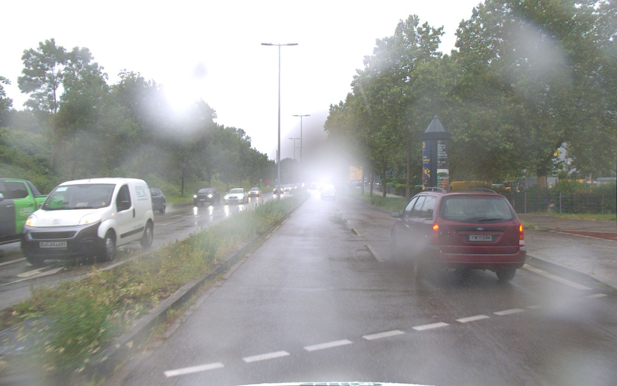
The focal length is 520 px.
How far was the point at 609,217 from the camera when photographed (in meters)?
24.9

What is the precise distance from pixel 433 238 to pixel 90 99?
31109 millimetres

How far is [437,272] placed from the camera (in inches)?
309

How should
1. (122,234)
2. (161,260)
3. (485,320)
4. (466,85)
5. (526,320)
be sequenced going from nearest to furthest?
(526,320) < (485,320) < (161,260) < (122,234) < (466,85)

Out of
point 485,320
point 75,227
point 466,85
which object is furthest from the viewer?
point 466,85

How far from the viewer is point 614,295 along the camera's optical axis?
772cm

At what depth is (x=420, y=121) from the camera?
111ft

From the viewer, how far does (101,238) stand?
10.6m

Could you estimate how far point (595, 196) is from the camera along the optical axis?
3001 centimetres

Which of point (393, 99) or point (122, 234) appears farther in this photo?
point (393, 99)

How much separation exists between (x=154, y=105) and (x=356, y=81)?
19752mm

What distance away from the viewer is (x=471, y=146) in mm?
41317

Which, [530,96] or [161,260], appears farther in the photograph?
[530,96]

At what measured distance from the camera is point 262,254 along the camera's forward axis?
11753 mm

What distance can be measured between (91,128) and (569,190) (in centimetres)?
3018

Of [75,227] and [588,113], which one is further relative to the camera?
[588,113]

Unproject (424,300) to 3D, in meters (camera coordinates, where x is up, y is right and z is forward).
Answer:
(-1.53, 1.61, 7.53)

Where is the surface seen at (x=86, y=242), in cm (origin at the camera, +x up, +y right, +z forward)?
(-100, -455, 1041)

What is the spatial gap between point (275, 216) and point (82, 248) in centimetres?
1066

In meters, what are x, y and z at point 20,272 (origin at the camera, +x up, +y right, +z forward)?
(-1.49, -5.52, 9.77)

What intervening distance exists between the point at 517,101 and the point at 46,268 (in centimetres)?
3420

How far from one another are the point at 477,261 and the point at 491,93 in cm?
3102

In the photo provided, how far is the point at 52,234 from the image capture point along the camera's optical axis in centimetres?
1028
